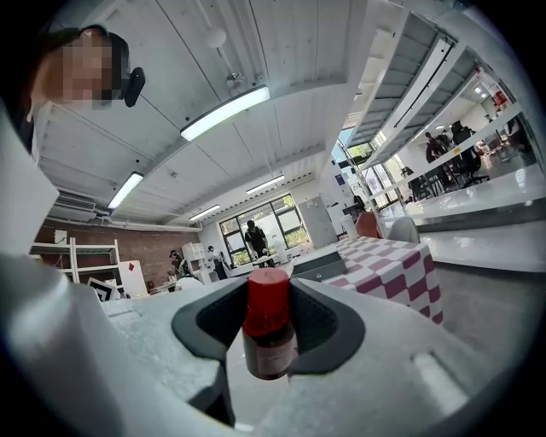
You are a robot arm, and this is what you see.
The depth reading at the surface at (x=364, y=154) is 4.49 m.
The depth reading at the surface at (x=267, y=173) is 3.37 m.
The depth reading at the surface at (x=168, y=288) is 2.65 m.
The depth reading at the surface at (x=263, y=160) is 3.12 m.
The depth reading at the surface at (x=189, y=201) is 3.59 m.
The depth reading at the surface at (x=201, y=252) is 4.64 m.
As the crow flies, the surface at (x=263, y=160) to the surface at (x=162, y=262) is 4.37 m.
